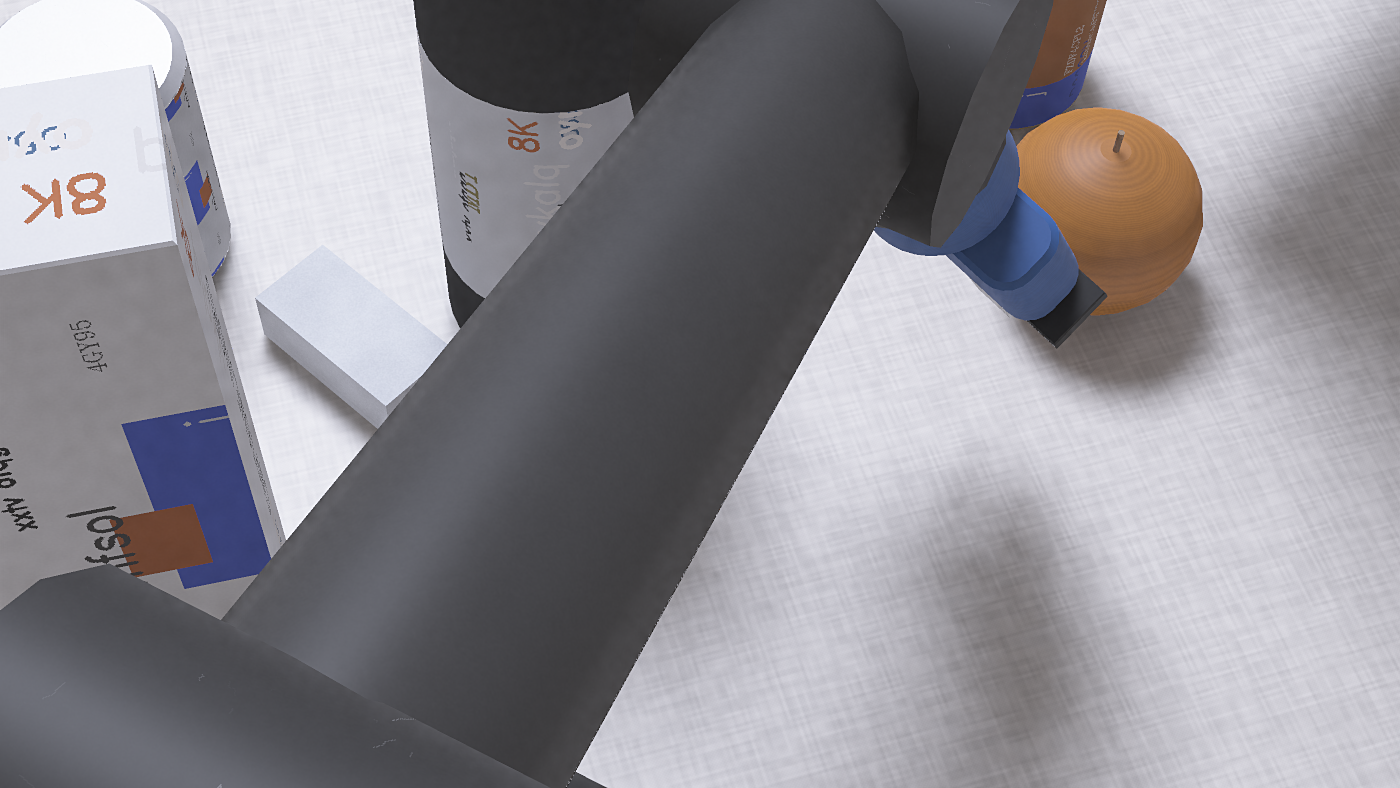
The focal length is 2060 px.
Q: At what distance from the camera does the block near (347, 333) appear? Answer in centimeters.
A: 77.5 cm
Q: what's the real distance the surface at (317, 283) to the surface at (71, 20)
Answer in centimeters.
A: 13.0 cm
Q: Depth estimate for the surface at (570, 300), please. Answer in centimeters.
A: 36.5 cm
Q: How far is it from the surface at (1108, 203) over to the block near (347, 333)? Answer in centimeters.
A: 28.8 cm
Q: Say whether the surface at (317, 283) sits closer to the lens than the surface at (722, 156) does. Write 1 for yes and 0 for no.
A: 0
